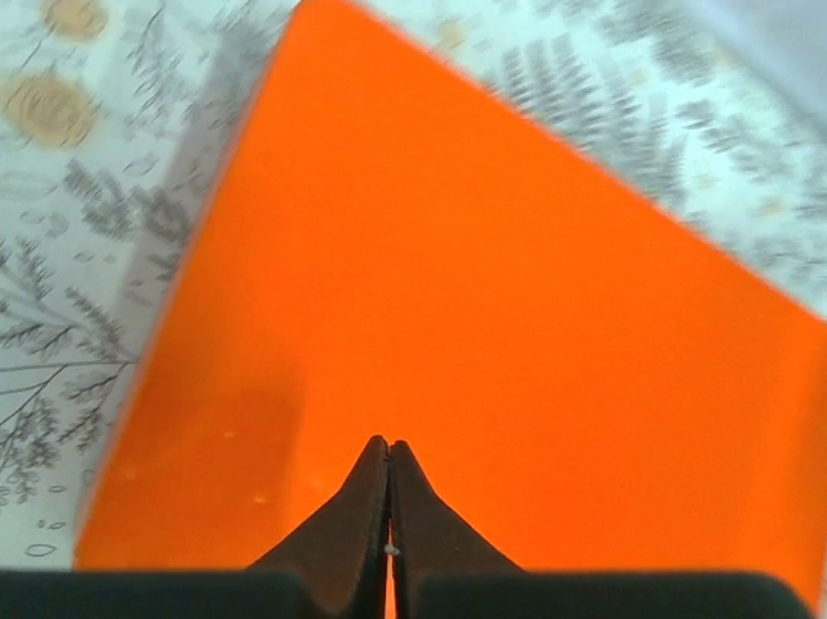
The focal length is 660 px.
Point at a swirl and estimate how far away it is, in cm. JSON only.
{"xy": [49, 110], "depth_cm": 23.7}
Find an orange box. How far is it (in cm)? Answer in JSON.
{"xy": [444, 298], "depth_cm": 22.2}
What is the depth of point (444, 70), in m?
0.22
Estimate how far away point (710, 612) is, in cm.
3.2
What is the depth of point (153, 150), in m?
0.25
